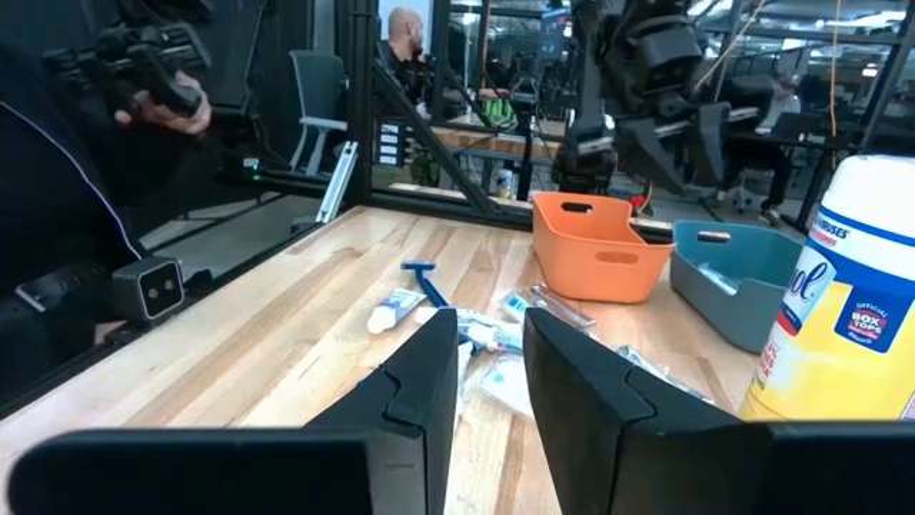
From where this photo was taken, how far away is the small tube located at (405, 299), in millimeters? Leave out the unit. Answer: 472
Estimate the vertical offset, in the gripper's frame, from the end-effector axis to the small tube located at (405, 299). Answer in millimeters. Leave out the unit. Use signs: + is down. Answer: 149
